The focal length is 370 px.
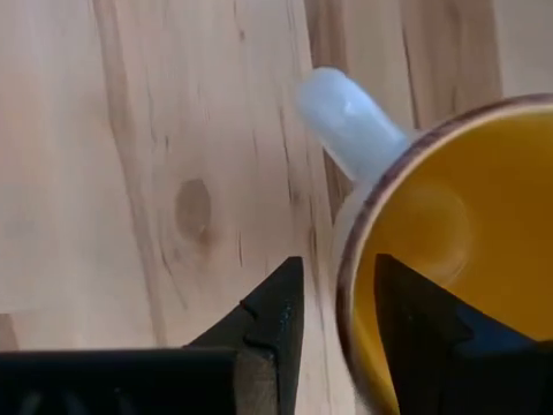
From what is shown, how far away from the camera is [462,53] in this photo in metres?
0.168

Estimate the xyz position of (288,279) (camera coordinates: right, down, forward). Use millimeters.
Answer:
(3, 17, 88)

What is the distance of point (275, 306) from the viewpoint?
74mm

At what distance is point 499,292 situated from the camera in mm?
139

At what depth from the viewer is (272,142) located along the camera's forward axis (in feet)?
0.586

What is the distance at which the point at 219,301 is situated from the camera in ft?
0.610

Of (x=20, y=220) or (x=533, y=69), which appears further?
(x=20, y=220)

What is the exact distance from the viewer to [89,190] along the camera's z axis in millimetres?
188

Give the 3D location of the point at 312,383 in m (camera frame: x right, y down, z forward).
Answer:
(0.018, 0.087, 0.185)

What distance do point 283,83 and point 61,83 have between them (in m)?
0.106

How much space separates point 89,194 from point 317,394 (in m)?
0.149

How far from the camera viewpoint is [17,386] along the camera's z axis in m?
0.038

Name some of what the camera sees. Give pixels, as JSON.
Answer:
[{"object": "handle", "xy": [347, 113]}]

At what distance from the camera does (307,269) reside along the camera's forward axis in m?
0.181

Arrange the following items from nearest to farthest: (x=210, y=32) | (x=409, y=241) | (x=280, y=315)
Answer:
1. (x=280, y=315)
2. (x=409, y=241)
3. (x=210, y=32)

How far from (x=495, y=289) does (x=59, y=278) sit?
200 mm

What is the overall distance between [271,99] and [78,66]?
0.093m

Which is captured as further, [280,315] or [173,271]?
[173,271]
